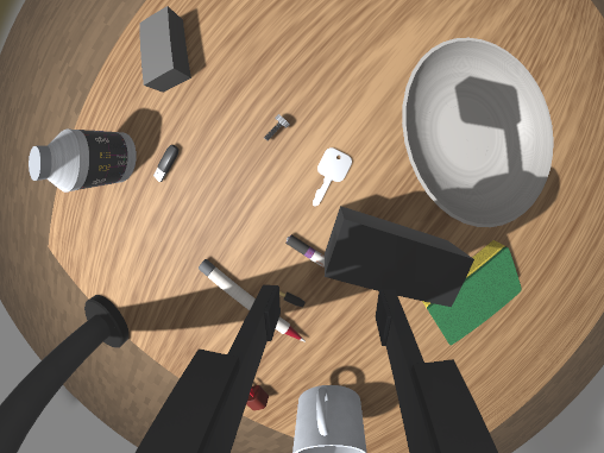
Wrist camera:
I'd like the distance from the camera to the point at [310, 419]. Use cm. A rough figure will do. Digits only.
25
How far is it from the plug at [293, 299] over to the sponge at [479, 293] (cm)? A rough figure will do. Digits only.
20
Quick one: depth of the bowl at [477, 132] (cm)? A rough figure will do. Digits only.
20
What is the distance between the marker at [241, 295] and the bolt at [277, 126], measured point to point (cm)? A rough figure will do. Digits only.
17
